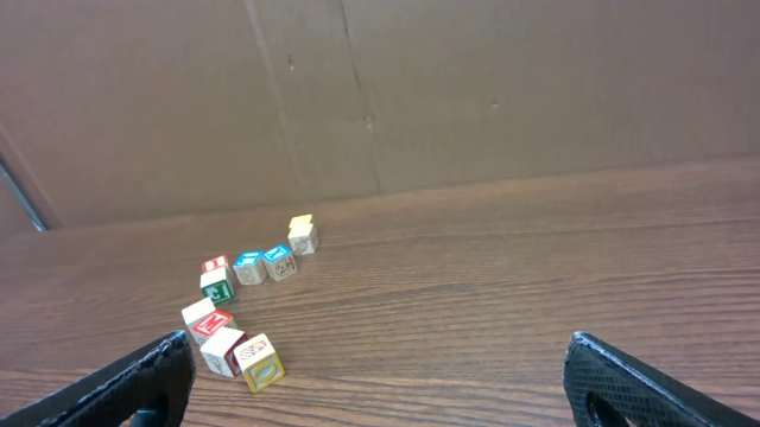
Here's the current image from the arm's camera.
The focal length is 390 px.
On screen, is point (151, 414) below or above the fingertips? Below.
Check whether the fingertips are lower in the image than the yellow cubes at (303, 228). Yes.
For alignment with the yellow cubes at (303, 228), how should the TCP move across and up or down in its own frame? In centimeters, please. Left by 10.3 cm, down by 16.7 cm.
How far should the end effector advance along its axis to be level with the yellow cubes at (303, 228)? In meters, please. About 0.397 m.
